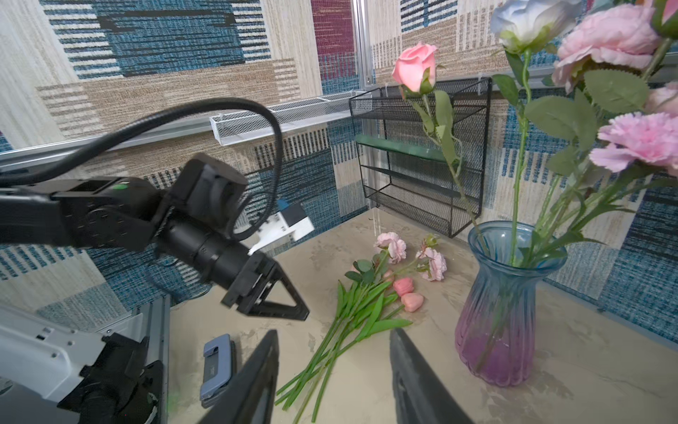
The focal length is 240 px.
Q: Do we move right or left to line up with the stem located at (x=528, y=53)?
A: right
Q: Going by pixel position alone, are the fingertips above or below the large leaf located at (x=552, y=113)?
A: below
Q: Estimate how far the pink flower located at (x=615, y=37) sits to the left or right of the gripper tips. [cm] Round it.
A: right 25cm
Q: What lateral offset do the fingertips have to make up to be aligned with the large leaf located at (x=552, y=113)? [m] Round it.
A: right 0.26m
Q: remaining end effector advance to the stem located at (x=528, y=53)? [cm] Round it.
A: about 29cm
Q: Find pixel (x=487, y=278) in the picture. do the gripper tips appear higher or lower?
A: lower
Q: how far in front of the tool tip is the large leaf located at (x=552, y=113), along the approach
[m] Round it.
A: about 0.24m
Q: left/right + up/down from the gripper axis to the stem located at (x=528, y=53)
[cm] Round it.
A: right 24cm, then up 12cm
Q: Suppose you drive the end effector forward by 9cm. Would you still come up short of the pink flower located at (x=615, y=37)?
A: yes
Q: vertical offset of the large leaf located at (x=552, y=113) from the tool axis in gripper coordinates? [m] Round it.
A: up 0.06m
